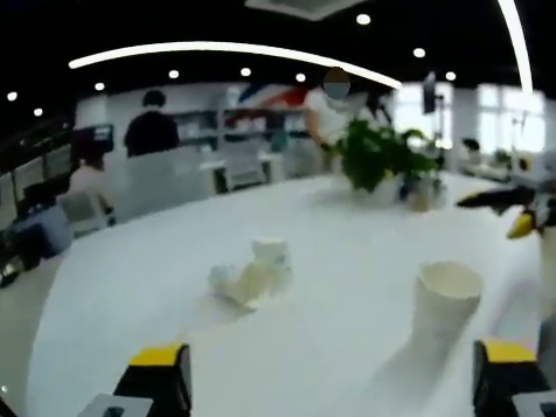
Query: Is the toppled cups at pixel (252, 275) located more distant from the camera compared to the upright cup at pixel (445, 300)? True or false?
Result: True
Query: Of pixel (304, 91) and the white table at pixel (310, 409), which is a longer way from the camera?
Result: Ranking pixel (304, 91) and the white table at pixel (310, 409) by depth, the farther comes out as pixel (304, 91).
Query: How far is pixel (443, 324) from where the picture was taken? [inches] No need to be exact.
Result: Looking through the camera, pixel (443, 324) is about 7 in away.
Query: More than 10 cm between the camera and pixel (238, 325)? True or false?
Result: True
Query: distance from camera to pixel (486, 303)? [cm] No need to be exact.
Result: From the lens, pixel (486, 303) is about 27 cm away.
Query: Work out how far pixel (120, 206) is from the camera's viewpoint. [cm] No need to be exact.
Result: The z-distance from the camera to pixel (120, 206) is 93 cm.
